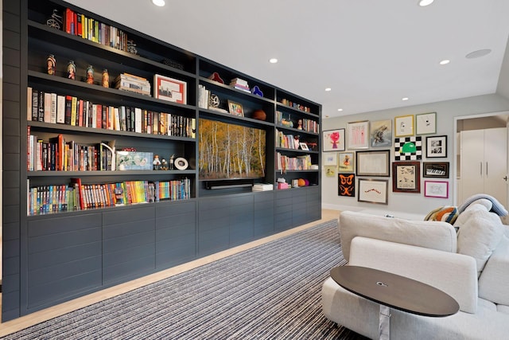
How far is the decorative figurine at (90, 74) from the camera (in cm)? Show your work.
Edges: (90, 65), (90, 84)
Actual size ≈ 18.0 cm
Apparent size = 84 - 65 = 19 px
Focal length ≈ 240 px
Distance from the camera = focal length × actual size / apparent size = 240 × 18.0 / 19 = 227.4 cm
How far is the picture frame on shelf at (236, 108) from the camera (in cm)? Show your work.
Edges: (228, 100), (243, 116)
Actual size ≈ 33.9 cm
Apparent size = √((243 - 228)² + (116 - 100)²) = 22 px
Distance from the camera = focal length × actual size / apparent size = 240 × 33.9 / 22 = 369.8 cm
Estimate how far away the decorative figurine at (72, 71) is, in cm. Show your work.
Edges: (72, 60), (71, 79)
Actual size ≈ 16.9 cm
Apparent size = √((72 - 71)² + (79 - 60)²) = 19 px
Distance from the camera = focal length × actual size / apparent size = 240 × 16.9 / 19 = 213.5 cm
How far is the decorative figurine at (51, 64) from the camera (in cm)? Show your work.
Edges: (51, 54), (51, 74)
Actual size ≈ 17.7 cm
Apparent size = 74 - 54 = 20 px
Distance from the camera = focal length × actual size / apparent size = 240 × 17.7 / 20 = 212.4 cm
